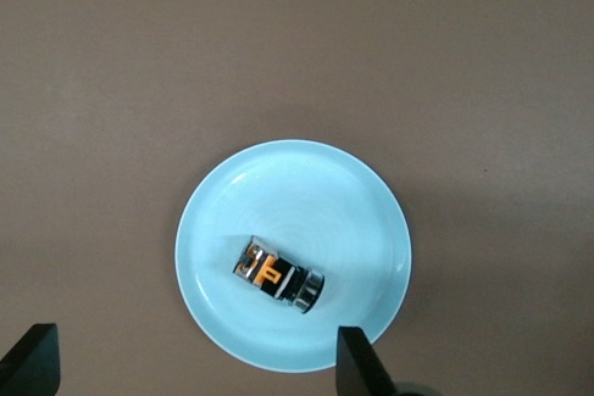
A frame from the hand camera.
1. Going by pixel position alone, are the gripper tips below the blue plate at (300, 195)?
Yes.
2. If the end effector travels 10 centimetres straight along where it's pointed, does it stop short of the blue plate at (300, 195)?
yes
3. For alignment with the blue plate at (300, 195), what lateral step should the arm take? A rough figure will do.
Should be 7 centimetres to the right.
